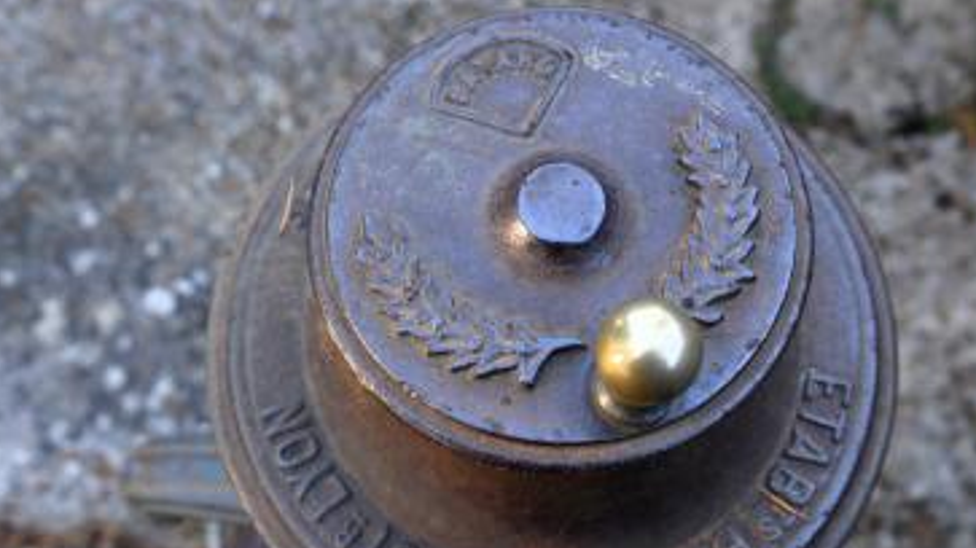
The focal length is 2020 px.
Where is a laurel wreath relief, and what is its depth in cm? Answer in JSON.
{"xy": [520, 339], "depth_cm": 67.0}
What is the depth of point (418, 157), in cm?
70.2
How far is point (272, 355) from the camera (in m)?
0.769
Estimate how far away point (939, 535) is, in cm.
98.7
